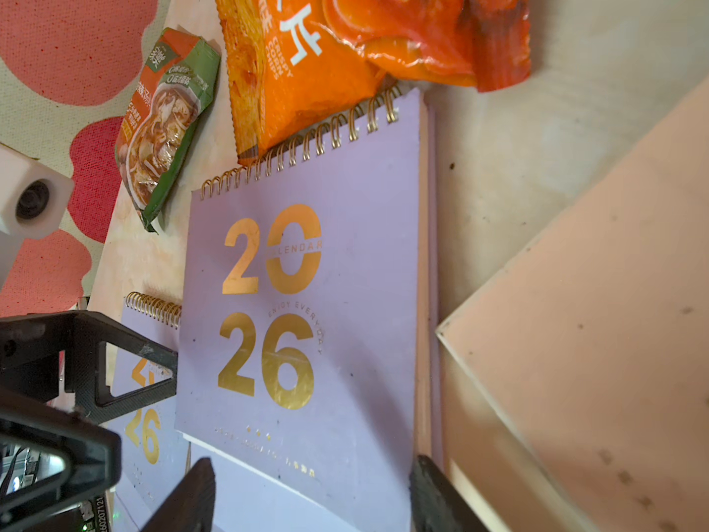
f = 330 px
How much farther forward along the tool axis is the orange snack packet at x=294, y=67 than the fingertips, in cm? 9.0 cm
